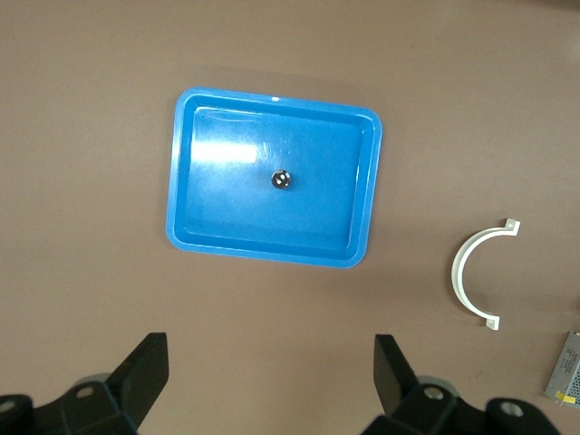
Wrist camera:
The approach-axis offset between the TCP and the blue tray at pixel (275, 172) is 15.8 in.
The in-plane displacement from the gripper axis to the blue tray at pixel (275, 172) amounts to 0.7 in to the left and 4.1 in up.
